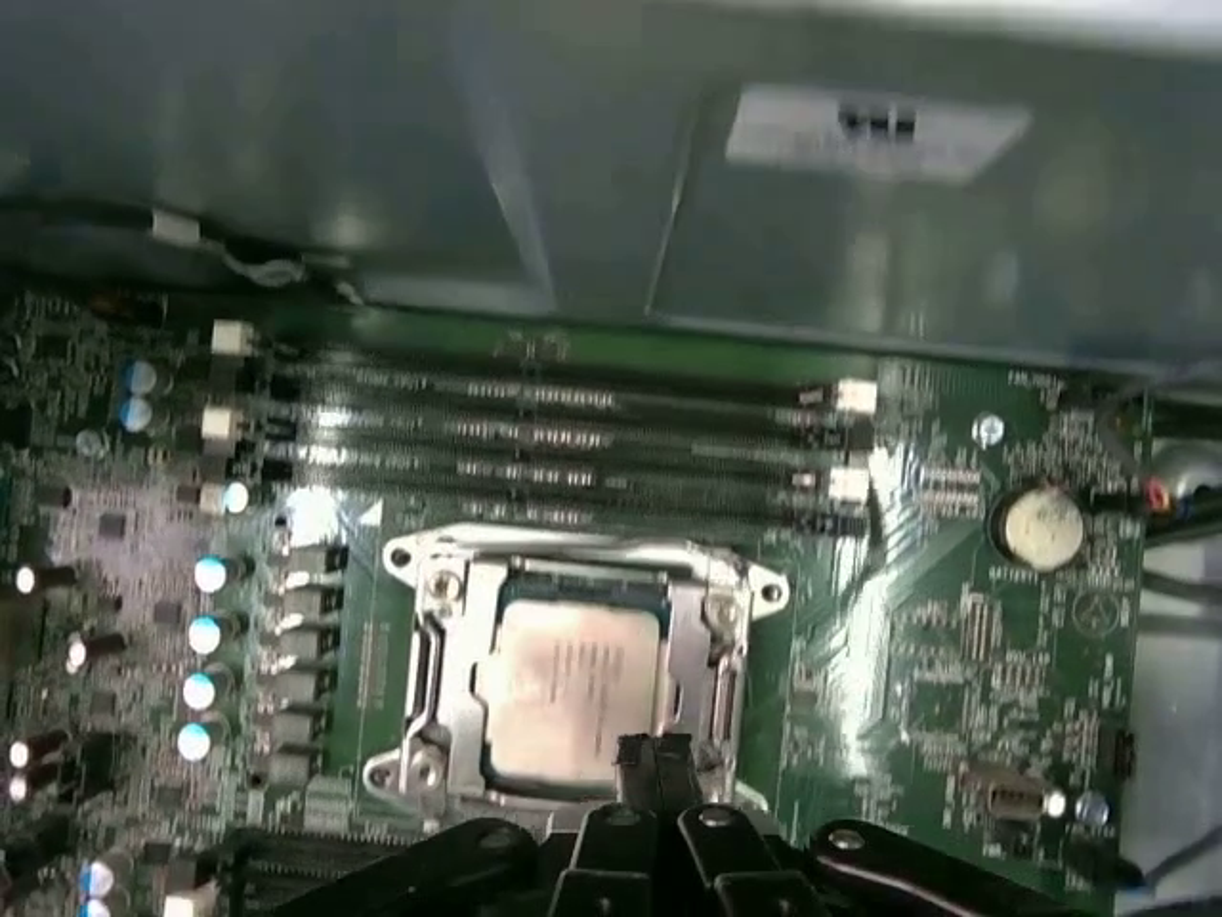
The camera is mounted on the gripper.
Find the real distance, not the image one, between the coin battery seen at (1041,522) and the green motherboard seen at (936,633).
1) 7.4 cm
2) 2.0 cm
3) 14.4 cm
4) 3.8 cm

4)

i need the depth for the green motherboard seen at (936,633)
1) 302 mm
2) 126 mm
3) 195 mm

3)

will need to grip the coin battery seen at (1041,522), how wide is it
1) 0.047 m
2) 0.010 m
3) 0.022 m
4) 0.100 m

3)

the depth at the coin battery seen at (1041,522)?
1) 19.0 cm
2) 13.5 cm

1)

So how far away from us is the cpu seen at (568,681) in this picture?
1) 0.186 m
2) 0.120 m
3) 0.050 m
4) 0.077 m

1)

